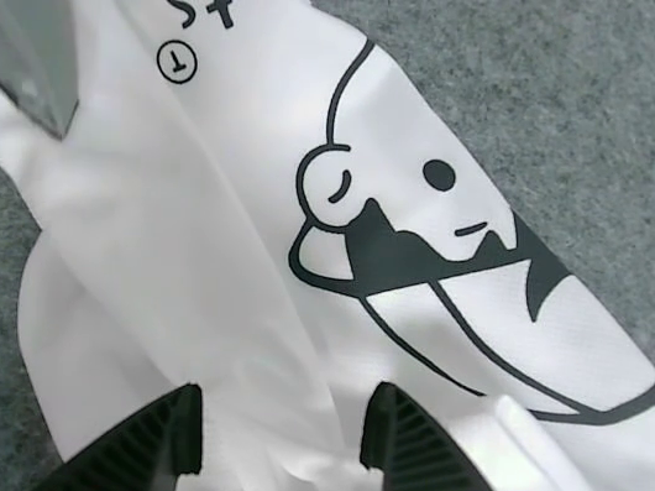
**Question:** What width must the gripper clear to close on the black graphic @ x=178, y=62?
**Answer:** 0.4 inches

